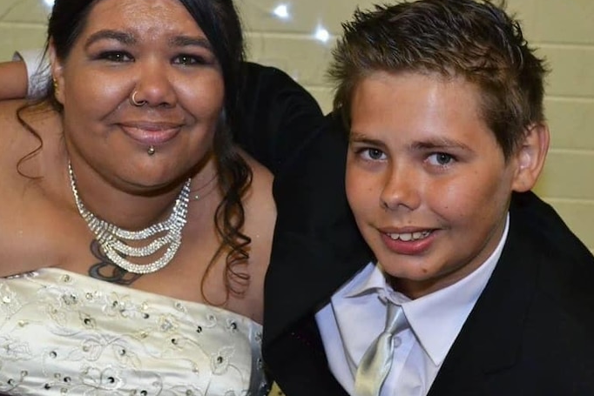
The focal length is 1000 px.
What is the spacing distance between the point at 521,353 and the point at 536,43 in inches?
53.6

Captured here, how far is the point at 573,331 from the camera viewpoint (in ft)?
4.67

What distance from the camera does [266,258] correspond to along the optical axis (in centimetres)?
183

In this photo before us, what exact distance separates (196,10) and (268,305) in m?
0.50

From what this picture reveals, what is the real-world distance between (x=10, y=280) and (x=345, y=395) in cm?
60

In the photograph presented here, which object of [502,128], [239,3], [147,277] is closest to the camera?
[502,128]

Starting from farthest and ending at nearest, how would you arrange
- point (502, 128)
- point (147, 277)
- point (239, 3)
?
point (239, 3) > point (147, 277) > point (502, 128)

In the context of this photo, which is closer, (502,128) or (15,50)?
(502,128)

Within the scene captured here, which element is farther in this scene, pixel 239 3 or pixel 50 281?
pixel 239 3

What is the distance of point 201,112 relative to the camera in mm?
1653

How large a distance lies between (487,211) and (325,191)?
0.32 meters

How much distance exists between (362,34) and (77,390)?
2.45 ft

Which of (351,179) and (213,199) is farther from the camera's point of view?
(213,199)

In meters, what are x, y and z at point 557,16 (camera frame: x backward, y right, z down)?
(-2.61, 0.68, -0.47)

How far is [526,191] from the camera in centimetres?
159

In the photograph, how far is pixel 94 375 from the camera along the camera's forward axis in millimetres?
1655

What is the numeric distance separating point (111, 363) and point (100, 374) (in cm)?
3

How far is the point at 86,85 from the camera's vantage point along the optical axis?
1.62 metres

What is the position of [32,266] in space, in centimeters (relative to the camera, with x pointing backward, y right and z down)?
(-170, -45, 12)

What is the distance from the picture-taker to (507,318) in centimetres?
148

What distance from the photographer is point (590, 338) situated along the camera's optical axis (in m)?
1.41

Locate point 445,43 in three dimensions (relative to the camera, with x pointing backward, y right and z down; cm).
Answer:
(-146, 22, -23)

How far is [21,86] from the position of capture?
186cm
